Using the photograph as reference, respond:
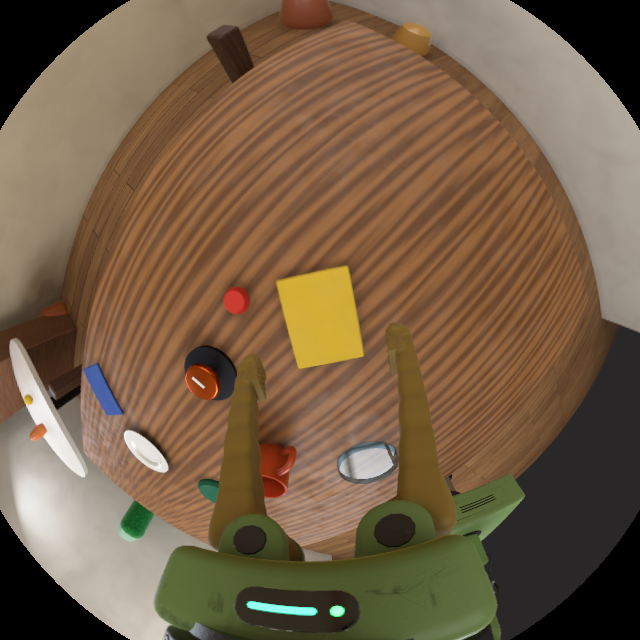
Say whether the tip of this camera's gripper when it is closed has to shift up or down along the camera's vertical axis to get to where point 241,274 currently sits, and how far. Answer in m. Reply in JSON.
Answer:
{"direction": "up", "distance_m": 0.084}

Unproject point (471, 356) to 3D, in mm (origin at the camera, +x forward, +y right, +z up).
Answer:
(297, 240, -58)

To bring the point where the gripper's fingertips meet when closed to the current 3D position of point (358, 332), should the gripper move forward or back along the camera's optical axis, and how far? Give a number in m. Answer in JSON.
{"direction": "forward", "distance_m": 0.108}

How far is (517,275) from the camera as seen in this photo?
263mm

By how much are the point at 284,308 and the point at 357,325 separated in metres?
0.093

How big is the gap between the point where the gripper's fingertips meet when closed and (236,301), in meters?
0.151

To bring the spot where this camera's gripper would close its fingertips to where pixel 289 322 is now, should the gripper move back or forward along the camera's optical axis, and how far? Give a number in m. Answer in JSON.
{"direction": "forward", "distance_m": 0.106}

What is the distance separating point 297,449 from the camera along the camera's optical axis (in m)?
0.341

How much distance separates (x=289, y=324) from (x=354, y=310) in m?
0.082

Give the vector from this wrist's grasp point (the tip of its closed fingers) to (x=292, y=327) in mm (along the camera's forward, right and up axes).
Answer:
(108, -37, 16)

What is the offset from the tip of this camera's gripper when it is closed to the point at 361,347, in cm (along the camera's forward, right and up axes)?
(11.4, 5.1, -1.0)

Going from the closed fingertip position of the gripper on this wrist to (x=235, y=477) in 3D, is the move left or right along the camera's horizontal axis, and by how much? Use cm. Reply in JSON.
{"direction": "left", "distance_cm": 3.2}

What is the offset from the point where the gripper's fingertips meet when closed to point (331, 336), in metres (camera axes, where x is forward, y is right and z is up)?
(0.110, 0.012, 0.005)

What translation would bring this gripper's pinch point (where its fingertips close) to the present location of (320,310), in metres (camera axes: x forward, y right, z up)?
(0.102, -0.002, 0.037)

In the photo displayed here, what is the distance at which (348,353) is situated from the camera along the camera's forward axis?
0.941 feet

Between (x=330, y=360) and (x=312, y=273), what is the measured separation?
0.114 m

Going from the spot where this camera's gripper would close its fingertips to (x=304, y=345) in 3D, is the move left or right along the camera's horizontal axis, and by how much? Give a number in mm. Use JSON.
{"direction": "left", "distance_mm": 23}

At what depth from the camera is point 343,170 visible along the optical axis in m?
0.238

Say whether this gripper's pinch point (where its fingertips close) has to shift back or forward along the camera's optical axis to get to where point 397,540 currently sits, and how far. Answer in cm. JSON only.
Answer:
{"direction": "back", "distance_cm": 14.2}

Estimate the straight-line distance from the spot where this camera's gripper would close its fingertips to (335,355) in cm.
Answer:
11.9
